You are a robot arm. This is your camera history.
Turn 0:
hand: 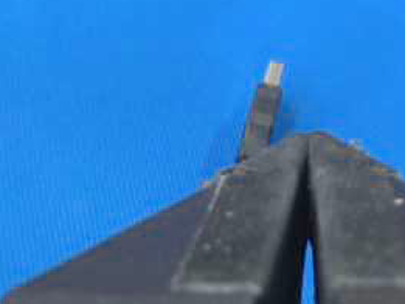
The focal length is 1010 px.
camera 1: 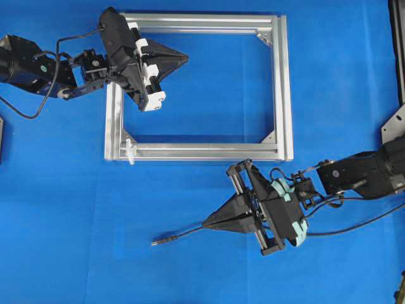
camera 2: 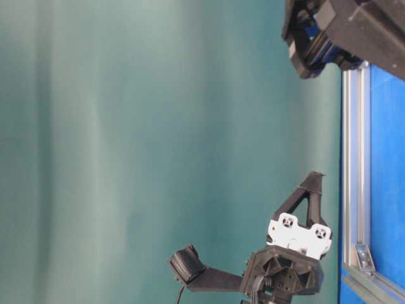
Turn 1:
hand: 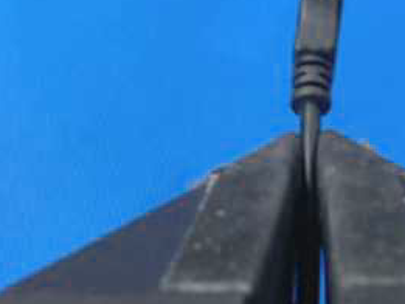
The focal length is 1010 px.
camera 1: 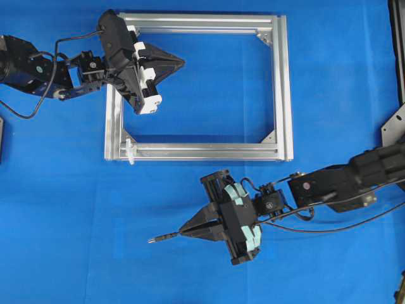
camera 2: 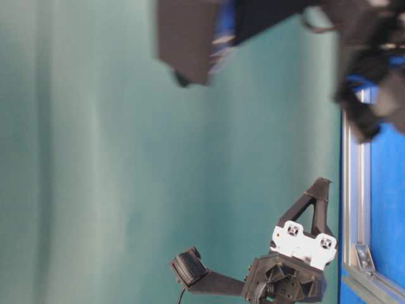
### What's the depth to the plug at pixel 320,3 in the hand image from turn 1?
15.9 cm

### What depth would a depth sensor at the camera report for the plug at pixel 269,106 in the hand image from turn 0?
28.3 cm

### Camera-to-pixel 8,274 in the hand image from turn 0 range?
25.0 cm

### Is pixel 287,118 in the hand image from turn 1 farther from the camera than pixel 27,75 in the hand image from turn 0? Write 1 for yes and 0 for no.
0

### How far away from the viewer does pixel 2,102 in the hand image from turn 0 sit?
28.3 cm

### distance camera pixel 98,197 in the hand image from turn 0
26.7 cm

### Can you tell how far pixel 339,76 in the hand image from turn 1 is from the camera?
24.7 cm

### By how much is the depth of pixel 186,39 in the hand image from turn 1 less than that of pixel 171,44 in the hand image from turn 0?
5.1 cm

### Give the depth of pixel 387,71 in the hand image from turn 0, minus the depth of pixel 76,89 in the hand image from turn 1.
6.0 cm

